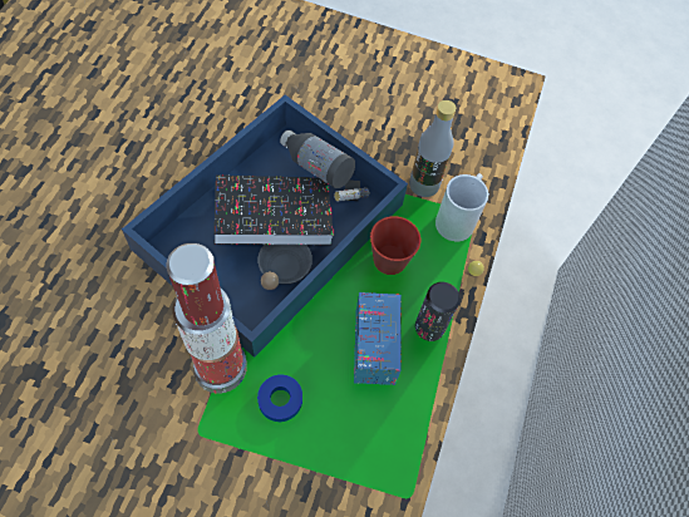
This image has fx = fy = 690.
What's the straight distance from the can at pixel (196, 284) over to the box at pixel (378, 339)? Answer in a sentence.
They're about 39 centimeters apart.
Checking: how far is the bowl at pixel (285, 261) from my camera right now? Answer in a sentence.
The depth is 122 centimeters.
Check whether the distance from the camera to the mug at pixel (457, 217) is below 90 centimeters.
No.
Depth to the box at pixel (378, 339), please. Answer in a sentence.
The box at pixel (378, 339) sits about 109 centimeters away.
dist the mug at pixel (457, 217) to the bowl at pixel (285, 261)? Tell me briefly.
Close to 31 centimeters.
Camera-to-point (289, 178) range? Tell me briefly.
Estimated at 124 centimeters.
